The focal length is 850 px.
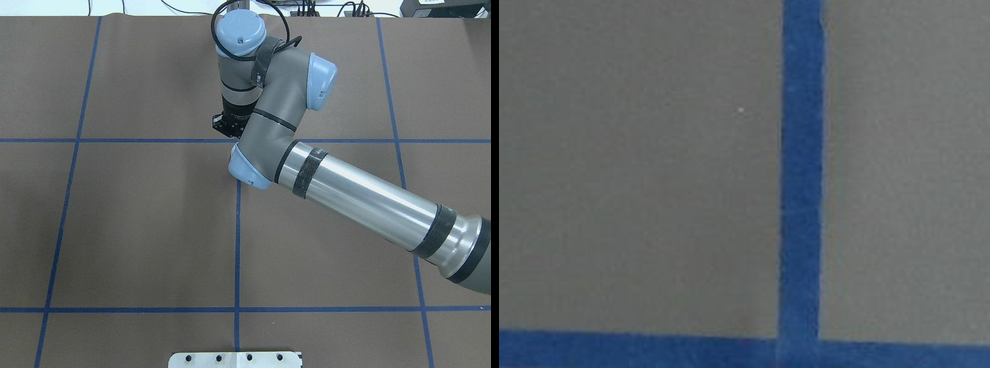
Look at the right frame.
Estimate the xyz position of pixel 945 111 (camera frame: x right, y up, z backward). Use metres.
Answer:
(0.047, 0.017, -0.197)

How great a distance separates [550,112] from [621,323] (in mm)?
53

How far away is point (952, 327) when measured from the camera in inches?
8.03

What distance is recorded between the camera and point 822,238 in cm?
20.2

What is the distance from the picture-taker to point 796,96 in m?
0.198

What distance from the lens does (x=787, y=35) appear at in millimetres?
196

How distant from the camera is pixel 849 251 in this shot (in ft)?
0.664

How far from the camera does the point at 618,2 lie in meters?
0.196

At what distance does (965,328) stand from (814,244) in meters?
0.042

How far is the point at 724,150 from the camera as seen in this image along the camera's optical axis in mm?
200

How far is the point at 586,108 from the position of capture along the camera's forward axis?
20.0 centimetres

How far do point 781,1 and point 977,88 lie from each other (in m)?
0.050

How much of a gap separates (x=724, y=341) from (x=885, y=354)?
0.039 m

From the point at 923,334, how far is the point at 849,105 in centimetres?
5.8

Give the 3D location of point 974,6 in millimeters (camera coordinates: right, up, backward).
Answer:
(54, 41, -194)

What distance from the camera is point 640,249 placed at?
20.4 centimetres

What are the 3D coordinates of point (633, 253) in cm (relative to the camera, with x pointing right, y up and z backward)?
(-2.6, -1.7, -20.4)

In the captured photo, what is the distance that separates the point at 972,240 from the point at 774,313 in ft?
0.165
